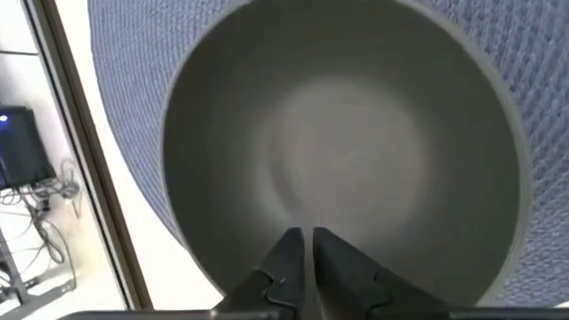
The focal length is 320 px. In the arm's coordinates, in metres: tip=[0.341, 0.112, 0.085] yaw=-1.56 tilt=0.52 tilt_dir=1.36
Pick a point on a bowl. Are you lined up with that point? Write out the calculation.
Bowl: at (353, 149)
Spot straight below the gripper: (361, 189)
Offset right in the picture ≈ -0.006 m
Offset up in the picture ≈ 0.021 m
Picture right, in the arm's axes = (cos(yaw), sin(yaw)) = (cos(-1.56), sin(-1.56)) = (0.011, -1.000)
Picture up, in the arm's axes = (-sin(yaw), cos(yaw)) = (1.000, 0.011)
Move = offset right · picture right + offset up · picture up = -0.006 · (0.011, -1.000) + 0.021 · (1.000, 0.011) = (0.021, 0.006) m
New position = tip + move = (0.341, 0.112) + (0.021, 0.006) = (0.362, 0.118) m
Distance to move = √(0.021² + 0.006²) = 0.022 m
Lined up (within 0.02 m)? 0.022 ≥ 0.02, so no
